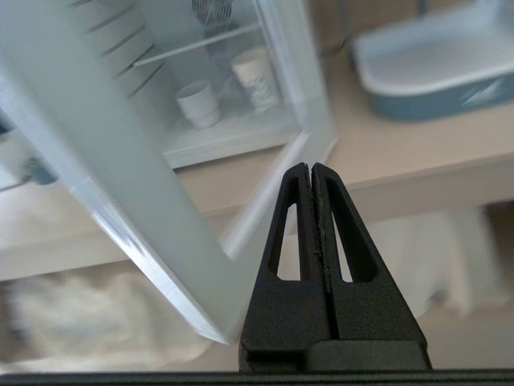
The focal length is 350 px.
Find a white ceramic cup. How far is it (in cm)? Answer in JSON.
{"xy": [252, 67], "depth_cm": 63.2}
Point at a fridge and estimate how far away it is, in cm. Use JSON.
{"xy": [143, 50], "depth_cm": 72.3}
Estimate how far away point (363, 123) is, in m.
0.645
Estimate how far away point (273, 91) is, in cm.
66.4
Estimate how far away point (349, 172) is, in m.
0.553
